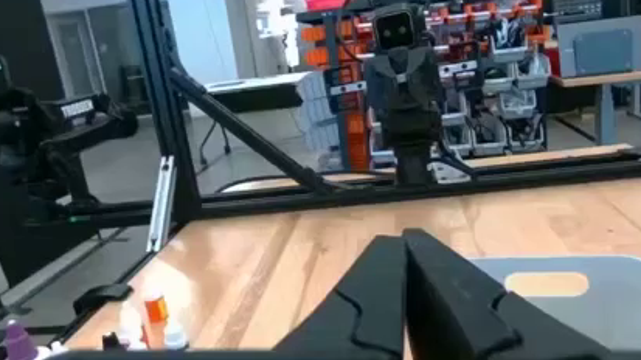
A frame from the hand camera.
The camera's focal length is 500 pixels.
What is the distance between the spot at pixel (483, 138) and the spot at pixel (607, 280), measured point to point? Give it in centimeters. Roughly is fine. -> Around 210 centimeters
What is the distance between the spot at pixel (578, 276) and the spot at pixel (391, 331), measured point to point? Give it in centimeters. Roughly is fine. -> Around 33 centimeters
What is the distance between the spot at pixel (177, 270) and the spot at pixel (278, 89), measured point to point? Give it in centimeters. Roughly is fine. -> Around 416 centimeters
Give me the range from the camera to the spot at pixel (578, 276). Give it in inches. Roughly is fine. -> Around 13 inches
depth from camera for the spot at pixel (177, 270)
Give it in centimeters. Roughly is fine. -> Around 63 centimeters
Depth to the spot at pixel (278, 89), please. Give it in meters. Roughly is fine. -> Around 4.68 meters
